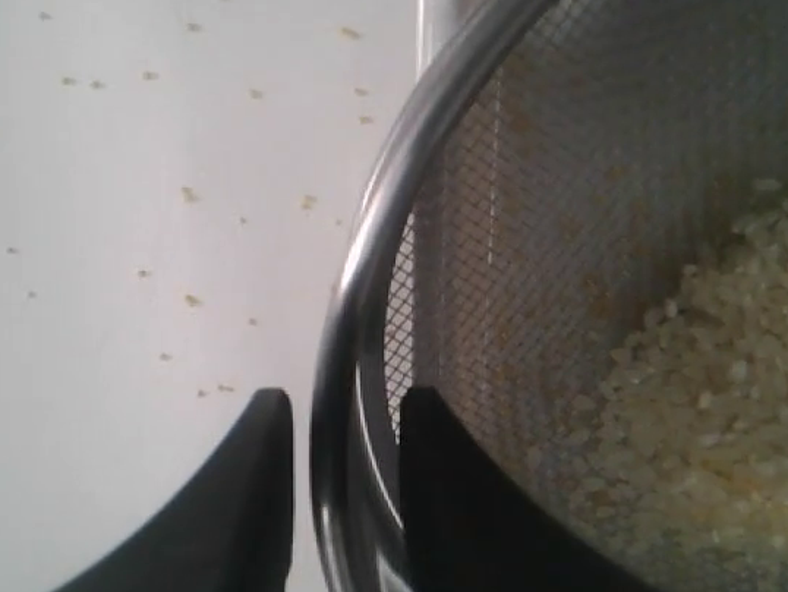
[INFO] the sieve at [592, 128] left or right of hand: right
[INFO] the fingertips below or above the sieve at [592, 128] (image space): below
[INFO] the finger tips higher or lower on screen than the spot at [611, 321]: lower
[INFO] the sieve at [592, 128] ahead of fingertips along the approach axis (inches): 1.9
